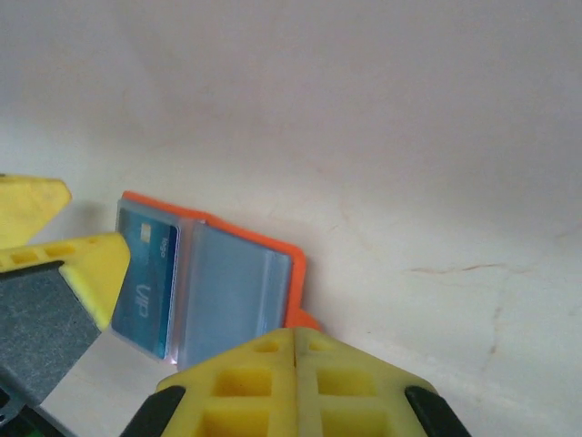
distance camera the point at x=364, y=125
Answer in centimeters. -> 16.2 cm.
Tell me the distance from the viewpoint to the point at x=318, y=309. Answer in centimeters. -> 18.1 cm.
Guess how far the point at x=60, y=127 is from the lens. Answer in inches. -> 10.7 in.
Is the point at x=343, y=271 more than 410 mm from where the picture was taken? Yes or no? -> No.
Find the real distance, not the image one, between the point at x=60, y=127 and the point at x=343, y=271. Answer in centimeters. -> 24.4 cm.
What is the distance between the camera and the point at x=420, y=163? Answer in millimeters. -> 152 mm.
